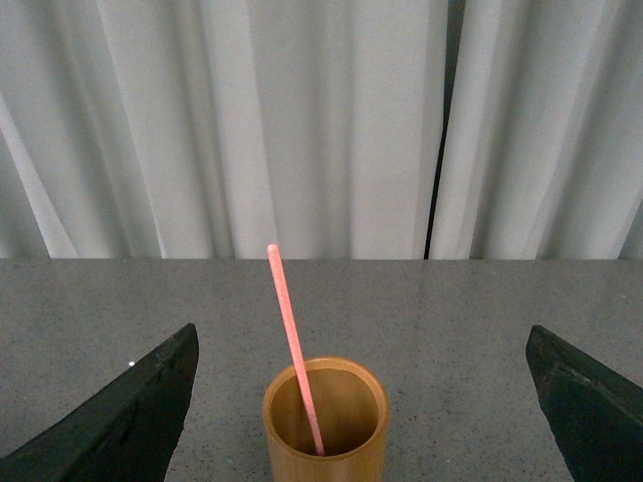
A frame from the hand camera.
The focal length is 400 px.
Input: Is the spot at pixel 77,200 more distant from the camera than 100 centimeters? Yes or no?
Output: No.
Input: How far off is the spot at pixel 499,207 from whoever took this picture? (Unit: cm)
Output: 63.5
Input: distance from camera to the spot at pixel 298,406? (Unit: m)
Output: 0.291
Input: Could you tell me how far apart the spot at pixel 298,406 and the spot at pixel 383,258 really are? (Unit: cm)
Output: 39.8
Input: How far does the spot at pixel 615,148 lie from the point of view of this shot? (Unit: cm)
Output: 56.9
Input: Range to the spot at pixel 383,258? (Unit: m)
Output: 0.659
